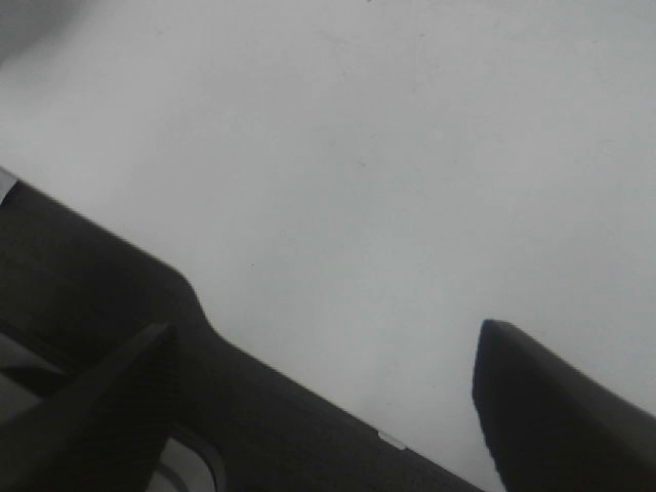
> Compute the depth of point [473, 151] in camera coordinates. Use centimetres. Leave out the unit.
40.5
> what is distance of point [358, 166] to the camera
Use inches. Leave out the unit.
15.6
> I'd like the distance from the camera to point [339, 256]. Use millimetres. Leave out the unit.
373
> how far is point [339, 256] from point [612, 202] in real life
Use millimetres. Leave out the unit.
216
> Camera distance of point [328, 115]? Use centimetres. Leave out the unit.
40.7
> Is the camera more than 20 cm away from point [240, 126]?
Yes.
